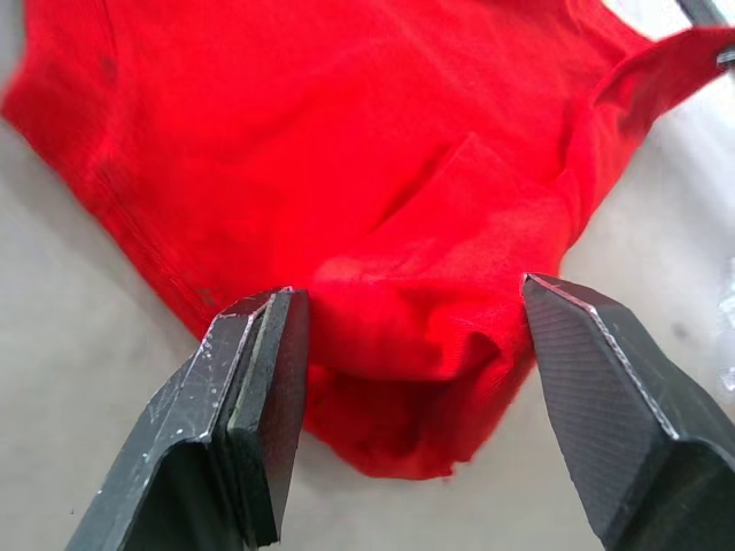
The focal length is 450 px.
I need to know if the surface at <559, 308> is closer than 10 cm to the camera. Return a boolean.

true

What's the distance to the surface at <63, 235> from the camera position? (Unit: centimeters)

9.8 cm

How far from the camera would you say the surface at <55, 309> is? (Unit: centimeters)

9.4 cm

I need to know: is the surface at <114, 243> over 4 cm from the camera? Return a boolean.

true

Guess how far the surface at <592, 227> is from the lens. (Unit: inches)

7.8 in

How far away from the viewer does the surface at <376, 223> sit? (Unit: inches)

5.3 in

